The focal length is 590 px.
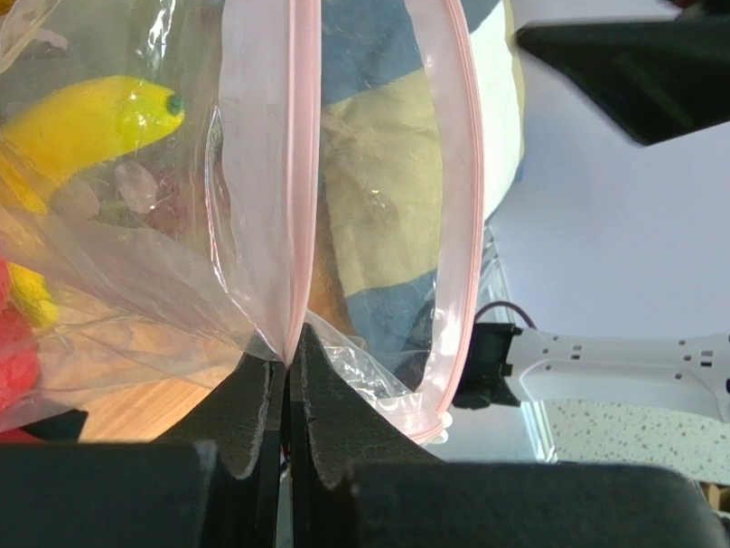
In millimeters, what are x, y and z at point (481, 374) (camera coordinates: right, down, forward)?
(122, 107, 650)

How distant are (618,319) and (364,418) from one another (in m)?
0.859

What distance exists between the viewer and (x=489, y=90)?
0.588 m

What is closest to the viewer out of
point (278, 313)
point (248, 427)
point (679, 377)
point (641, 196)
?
point (248, 427)

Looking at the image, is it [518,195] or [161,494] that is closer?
[161,494]

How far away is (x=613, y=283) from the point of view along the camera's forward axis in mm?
844

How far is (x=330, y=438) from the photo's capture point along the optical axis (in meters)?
0.079

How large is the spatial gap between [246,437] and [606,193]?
776 millimetres

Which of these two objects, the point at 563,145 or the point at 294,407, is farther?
the point at 563,145

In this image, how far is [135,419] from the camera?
1.418 ft

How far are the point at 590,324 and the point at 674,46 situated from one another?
2.356 ft

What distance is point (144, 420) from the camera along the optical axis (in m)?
0.439

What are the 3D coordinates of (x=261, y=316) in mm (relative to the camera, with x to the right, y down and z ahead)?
(-22, 9, 120)

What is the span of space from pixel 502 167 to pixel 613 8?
212 millimetres

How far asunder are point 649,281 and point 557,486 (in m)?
0.863

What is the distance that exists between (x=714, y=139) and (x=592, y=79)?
527 millimetres

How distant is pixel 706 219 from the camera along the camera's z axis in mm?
743

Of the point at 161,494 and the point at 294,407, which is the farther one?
the point at 294,407

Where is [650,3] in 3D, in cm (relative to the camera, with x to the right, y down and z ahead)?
(29.3, -28.2, 64.1)

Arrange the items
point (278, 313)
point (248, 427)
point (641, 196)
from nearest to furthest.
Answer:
point (248, 427) < point (278, 313) < point (641, 196)

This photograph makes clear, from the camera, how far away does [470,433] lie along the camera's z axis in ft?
2.887

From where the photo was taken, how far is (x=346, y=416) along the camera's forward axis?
0.088 m

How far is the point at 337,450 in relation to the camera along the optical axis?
2.94 inches
